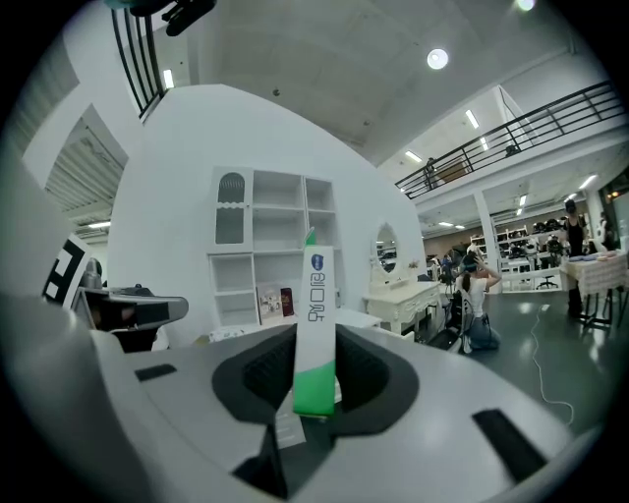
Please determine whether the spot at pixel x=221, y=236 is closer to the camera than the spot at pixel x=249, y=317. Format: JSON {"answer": true}
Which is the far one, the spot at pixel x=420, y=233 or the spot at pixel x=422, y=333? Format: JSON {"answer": "spot at pixel x=420, y=233"}
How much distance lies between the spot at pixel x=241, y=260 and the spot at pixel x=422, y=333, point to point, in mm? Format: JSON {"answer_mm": 2503}
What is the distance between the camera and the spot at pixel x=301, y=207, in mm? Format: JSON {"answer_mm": 1200}
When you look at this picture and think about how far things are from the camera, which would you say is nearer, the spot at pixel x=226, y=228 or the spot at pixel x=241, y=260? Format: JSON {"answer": "spot at pixel x=226, y=228"}
